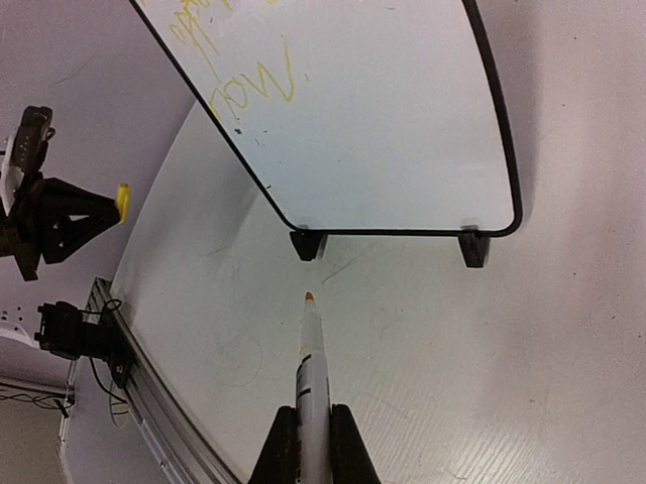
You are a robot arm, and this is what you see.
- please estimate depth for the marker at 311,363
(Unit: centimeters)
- 10.2 centimeters
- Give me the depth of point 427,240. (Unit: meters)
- 0.274 meters
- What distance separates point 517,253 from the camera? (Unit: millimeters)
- 224 millimeters
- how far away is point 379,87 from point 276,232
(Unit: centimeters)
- 23.8 centimeters
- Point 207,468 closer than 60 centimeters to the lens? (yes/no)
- yes
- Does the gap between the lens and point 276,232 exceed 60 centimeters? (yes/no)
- no
